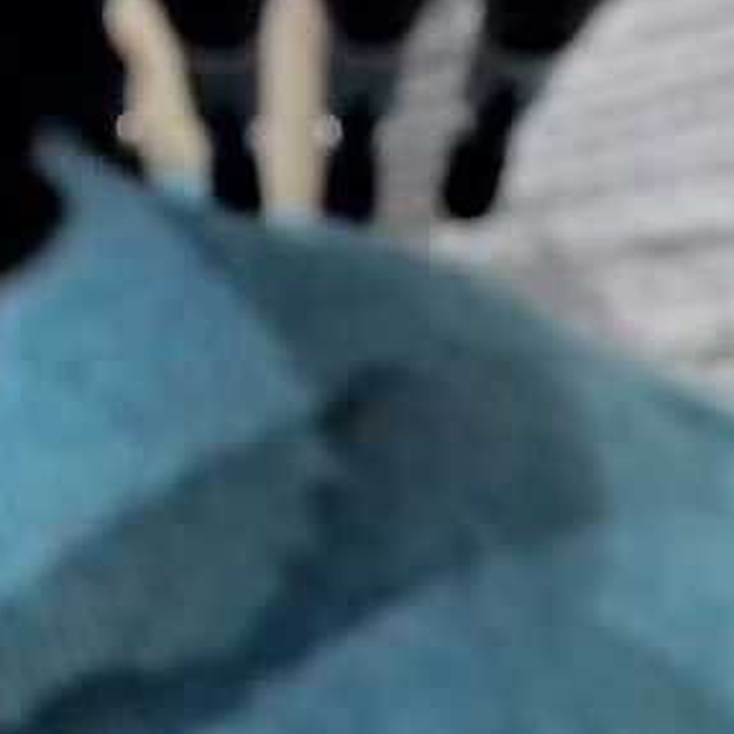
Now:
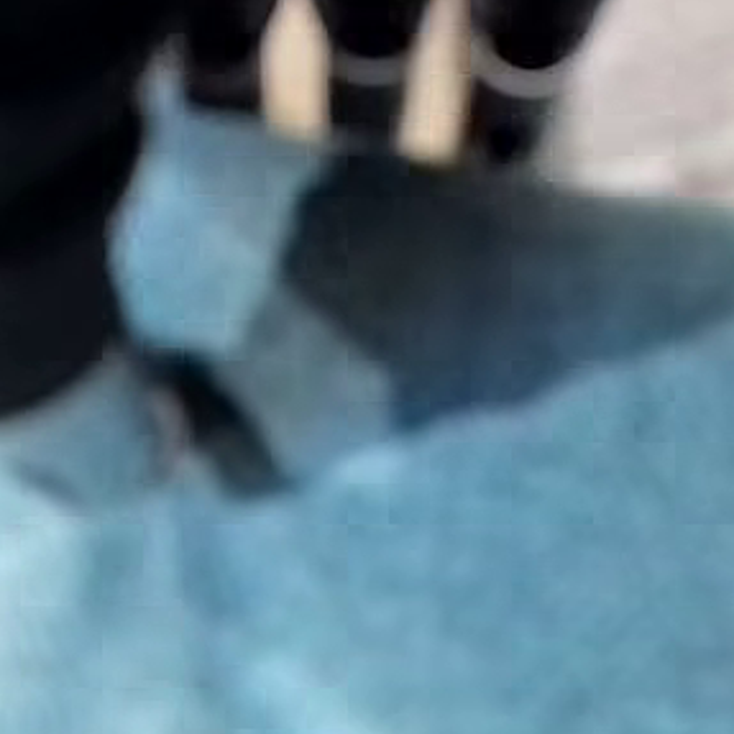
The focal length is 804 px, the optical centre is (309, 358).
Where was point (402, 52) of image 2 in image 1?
on the gripper
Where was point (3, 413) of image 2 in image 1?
on the gripper
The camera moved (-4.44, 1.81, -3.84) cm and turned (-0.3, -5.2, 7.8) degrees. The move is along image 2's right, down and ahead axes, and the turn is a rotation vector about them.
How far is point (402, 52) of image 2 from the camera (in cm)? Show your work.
Same point in image 1: it moves with the camera, so can't triangulate
Depth by eye ≈ 13.3 cm
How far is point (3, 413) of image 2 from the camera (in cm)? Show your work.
Same point in image 1: it moves with the camera, so can't triangulate
Depth by eye ≈ 9.6 cm
